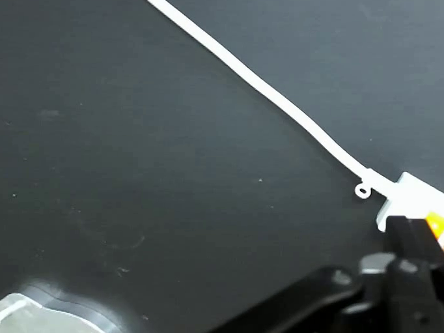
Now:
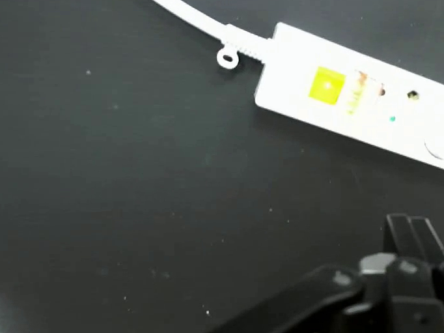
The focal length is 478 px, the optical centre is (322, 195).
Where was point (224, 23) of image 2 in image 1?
[366, 166]
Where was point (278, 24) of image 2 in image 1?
[404, 173]
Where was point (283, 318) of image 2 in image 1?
on the gripper
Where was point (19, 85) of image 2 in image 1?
[212, 179]
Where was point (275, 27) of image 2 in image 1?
[401, 175]
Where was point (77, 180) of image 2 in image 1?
[229, 252]
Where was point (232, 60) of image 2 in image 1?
[365, 193]
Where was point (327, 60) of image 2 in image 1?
[438, 208]
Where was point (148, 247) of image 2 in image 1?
hidden
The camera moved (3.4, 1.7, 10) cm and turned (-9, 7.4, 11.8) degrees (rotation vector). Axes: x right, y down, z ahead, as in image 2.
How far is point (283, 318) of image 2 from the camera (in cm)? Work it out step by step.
Match in image 1: it moves with the camera, so can't triangulate
Estimated depth ≈ 10.5 cm
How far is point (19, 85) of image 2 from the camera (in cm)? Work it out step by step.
Match in image 1: (212, 179)
Lens distortion: small
Without the rotation = (212, 179) rotated by (9, -7.4, -11.8) degrees = (134, 132)
Shift in x = 134 - 19 = 115 px
Pixels from centre = 134 - 322 = -188 px
Depth = (focal length · move right - pixels from centre · move ahead) / shift = (478 · 3.4 - (-188) · 10) / 115 = (1625.2 - (-1880)) / 115 = 3505.2 / 115 = 30.5 cm
